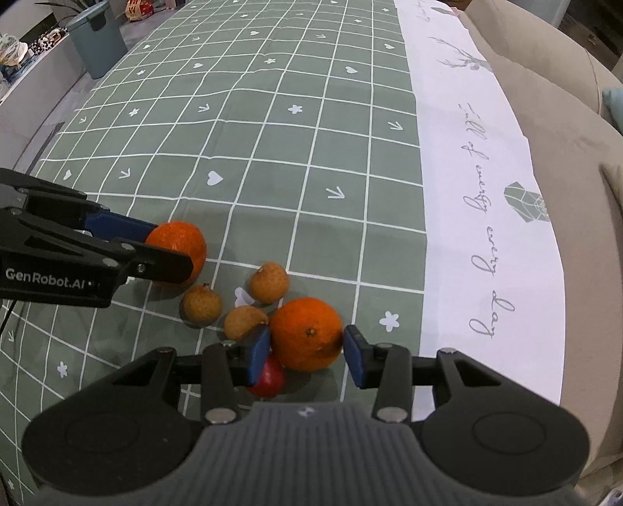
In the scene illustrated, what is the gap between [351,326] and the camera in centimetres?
14.2

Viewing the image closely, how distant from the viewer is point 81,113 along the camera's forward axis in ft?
0.900

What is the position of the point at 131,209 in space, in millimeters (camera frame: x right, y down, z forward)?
(-152, -45, 215)

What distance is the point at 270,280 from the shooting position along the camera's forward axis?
175 mm

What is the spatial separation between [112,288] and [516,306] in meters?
0.261

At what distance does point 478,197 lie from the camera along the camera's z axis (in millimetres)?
224

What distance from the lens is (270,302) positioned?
180 millimetres

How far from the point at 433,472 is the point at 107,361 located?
220 mm

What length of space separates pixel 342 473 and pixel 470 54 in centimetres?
54.6

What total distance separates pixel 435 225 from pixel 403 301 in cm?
6.8

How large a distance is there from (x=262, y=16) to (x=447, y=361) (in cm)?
53.5

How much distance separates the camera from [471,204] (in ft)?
0.723

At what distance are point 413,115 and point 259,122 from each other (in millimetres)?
155

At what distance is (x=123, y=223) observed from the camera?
0.157 m

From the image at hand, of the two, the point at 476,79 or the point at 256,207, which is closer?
the point at 256,207

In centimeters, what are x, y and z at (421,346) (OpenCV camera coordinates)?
(7.6, 5.6, 18.0)

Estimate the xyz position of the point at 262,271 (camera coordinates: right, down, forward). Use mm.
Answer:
(-28, 5, 178)

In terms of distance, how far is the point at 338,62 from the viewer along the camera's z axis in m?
0.291

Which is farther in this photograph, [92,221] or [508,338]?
[508,338]

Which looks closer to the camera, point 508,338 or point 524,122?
point 508,338

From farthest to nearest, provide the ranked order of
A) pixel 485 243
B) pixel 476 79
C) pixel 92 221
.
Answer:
1. pixel 476 79
2. pixel 485 243
3. pixel 92 221

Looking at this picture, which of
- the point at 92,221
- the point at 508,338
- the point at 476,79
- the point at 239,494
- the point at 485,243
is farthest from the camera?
the point at 476,79

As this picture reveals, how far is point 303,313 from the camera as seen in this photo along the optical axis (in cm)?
14.4
